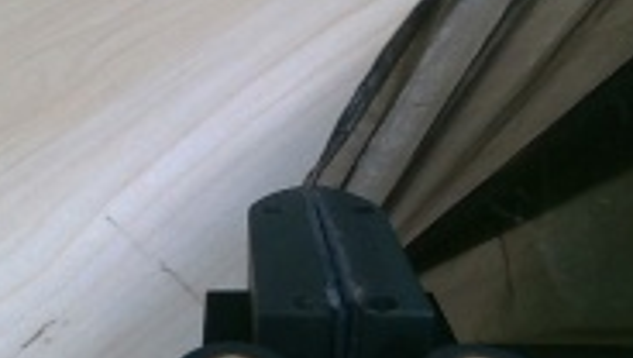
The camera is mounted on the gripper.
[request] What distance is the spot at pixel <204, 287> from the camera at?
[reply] 0.238 m.
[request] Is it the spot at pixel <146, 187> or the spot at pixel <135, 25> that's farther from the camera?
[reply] The spot at pixel <135, 25>.
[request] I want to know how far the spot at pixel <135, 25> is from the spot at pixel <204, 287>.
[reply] 0.118 m.
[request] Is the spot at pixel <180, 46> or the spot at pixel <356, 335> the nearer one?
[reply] The spot at pixel <356, 335>.
